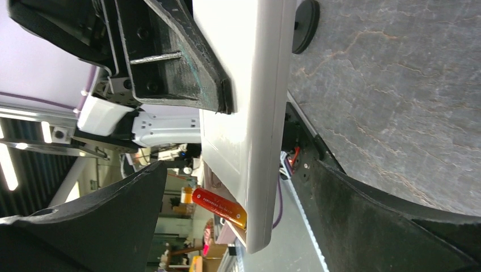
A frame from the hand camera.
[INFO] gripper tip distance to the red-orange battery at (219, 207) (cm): 2.8
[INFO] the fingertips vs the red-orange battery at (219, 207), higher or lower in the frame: higher
